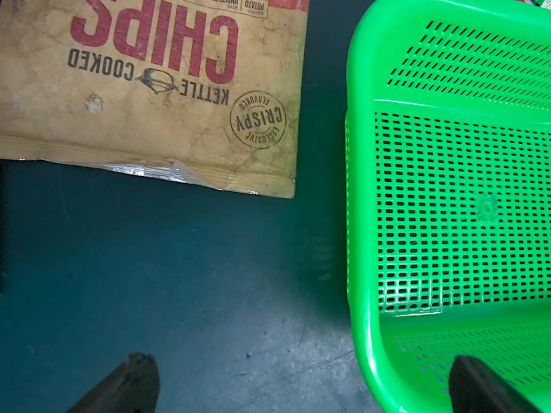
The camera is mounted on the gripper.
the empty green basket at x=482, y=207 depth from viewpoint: 28.2 cm
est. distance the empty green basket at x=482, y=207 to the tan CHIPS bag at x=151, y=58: 30.8 cm
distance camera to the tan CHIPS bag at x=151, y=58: 23.3 cm
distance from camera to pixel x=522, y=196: 29.3 cm
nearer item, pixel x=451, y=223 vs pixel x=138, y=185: Pixel x=138, y=185
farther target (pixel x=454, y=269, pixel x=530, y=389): Pixel x=454, y=269
